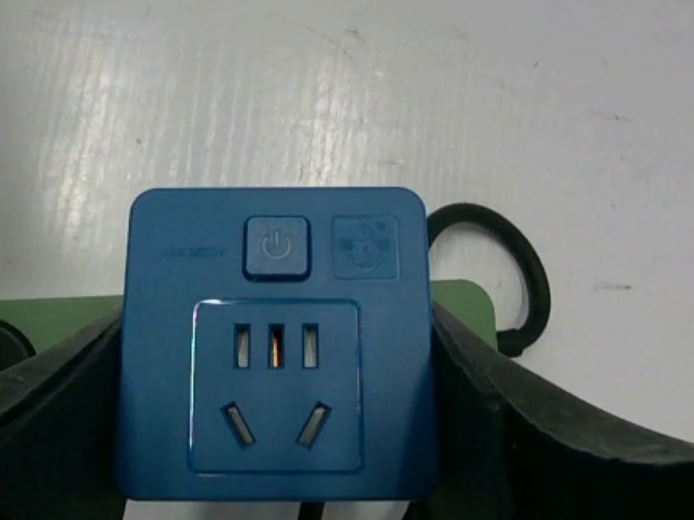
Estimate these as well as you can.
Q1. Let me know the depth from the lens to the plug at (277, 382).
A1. about 11.3 cm

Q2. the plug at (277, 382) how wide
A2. about 5.6 cm

